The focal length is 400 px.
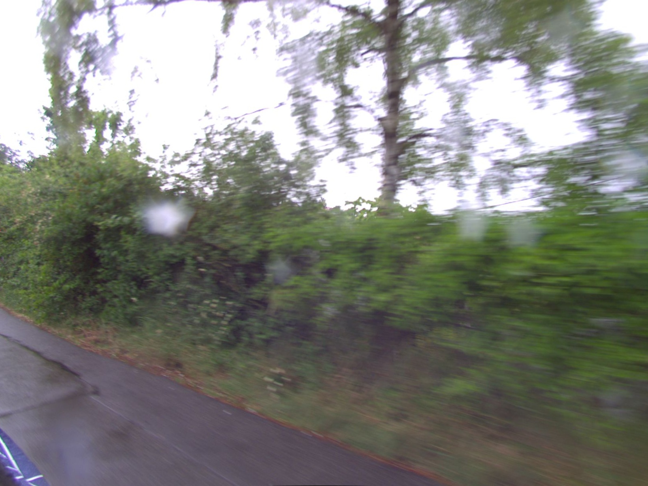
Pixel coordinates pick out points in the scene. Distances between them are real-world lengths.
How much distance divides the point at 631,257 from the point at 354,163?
2031 millimetres

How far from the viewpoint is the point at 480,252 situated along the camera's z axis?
110 inches

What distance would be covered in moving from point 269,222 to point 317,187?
81 centimetres

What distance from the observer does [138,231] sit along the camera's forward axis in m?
6.68

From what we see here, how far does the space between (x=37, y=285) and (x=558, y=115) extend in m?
10.3

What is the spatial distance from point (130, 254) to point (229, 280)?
101 inches

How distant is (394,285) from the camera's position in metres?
3.60

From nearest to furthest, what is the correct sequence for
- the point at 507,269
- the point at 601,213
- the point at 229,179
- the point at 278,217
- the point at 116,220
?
the point at 601,213 < the point at 507,269 < the point at 278,217 < the point at 116,220 < the point at 229,179

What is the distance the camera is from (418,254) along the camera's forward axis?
331 cm

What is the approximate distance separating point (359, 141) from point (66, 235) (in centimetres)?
642

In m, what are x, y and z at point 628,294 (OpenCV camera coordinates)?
(1.76, 0.29, 2.35)

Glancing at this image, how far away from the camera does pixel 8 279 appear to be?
12241mm

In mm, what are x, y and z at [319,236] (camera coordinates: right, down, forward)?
(-41, -56, 3786)

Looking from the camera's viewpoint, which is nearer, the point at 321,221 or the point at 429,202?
the point at 429,202

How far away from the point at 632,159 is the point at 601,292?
983 millimetres

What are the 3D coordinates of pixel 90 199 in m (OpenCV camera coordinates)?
(-3.49, -0.64, 6.02)

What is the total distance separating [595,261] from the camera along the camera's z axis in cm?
223

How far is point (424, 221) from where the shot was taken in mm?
3349

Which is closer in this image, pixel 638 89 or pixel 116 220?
pixel 638 89

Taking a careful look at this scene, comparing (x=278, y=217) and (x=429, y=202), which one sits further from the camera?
(x=278, y=217)

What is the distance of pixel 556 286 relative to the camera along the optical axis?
266 cm

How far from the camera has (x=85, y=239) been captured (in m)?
7.41

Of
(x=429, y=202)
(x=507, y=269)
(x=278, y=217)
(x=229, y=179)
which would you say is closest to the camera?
(x=507, y=269)
